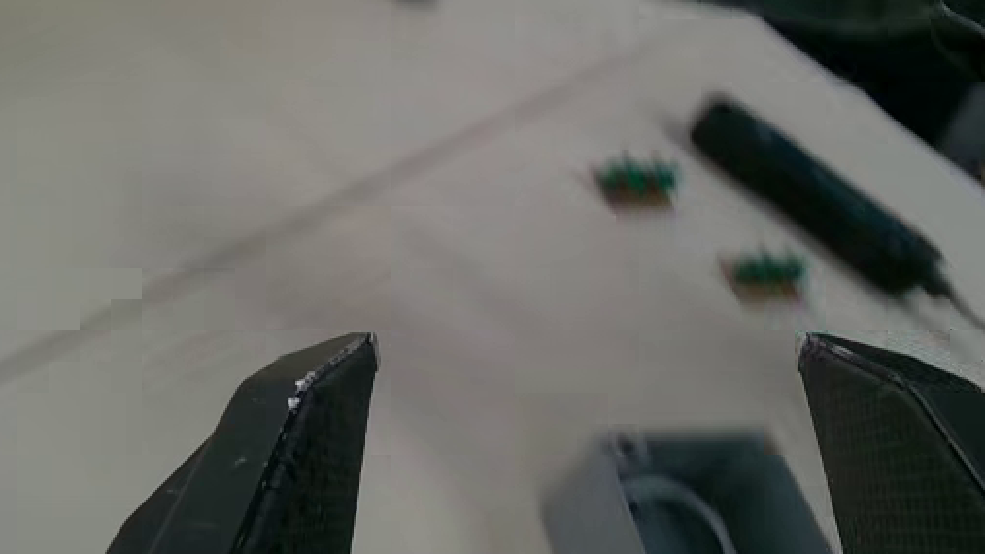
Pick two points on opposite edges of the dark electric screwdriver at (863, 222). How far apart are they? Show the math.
Actual span ≈ 3.7 cm
Endpoints: (839, 256), (877, 204)
Span in pixels = √((877 − 839)² + (256 − 204)²) = 64 px
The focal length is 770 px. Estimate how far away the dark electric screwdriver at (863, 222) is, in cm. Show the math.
Distance from the camera = focal length × actual span ÷ span in pixels = 770 × 3.7 ÷ 64 = 44.5 cm
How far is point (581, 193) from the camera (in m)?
0.406
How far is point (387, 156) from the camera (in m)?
0.363
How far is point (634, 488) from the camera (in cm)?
25.4
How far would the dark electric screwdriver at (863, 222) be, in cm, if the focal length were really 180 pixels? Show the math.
Distance from the camera = focal length × actual span ÷ span in pixels = 180 × 3.7 ÷ 64 = 10.4 cm
